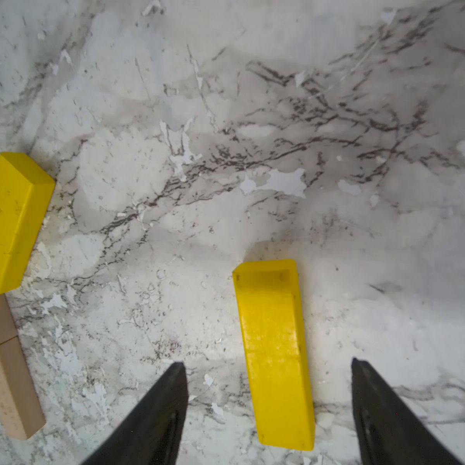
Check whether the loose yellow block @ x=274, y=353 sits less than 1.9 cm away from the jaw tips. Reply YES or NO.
NO
